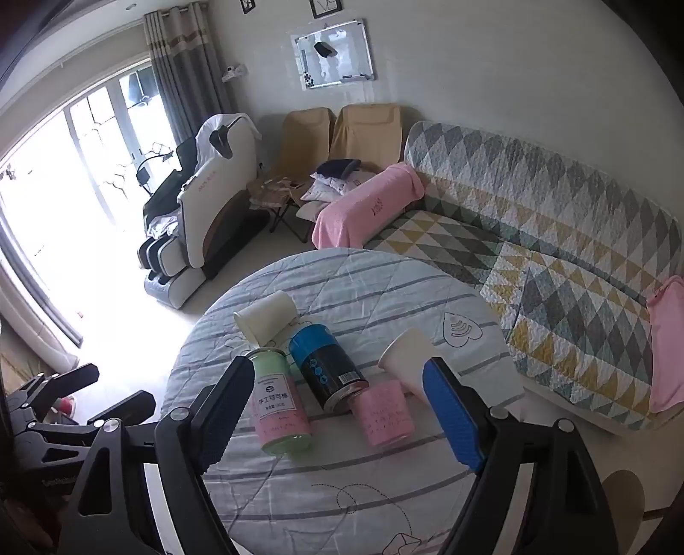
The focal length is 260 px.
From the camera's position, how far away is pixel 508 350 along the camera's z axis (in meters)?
0.333

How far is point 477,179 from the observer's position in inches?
39.73

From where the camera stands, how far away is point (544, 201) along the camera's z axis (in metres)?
0.823

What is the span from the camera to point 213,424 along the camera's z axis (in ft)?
0.243

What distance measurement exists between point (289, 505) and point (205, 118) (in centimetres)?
281.8

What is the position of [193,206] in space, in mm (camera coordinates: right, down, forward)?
(-898, -541, 1418)

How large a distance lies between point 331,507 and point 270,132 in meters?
2.551

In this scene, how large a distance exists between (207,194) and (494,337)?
68.08 inches

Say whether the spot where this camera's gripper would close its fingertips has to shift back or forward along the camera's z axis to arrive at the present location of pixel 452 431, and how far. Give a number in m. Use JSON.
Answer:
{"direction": "back", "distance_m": 0.048}

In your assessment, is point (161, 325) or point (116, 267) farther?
point (116, 267)

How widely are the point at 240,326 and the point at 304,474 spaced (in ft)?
0.813

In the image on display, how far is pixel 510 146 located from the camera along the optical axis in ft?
2.841

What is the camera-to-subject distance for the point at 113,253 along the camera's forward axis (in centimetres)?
201.7

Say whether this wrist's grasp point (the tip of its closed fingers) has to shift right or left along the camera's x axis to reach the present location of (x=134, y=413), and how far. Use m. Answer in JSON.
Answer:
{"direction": "left", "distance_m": 0.120}

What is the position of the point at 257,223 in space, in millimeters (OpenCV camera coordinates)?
(-662, -571, 2065)

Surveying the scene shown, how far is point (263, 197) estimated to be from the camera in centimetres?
174.9

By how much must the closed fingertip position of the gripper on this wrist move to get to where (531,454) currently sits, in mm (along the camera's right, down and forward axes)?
(62, 16, -74)

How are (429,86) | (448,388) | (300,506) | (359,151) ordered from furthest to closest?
(359,151) > (429,86) > (300,506) > (448,388)

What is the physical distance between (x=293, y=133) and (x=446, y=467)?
212.5 centimetres

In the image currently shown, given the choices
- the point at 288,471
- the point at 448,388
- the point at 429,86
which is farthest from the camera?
the point at 429,86

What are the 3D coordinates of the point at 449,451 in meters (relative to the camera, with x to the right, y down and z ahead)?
(0.134, 0.189, 0.252)

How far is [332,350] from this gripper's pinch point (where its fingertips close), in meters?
0.199

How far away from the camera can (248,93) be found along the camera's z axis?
72.30 inches

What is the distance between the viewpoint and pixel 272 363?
325mm

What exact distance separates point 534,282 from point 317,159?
5.106 ft

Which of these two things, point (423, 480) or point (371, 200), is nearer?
point (423, 480)

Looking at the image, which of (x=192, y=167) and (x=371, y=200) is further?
(x=192, y=167)
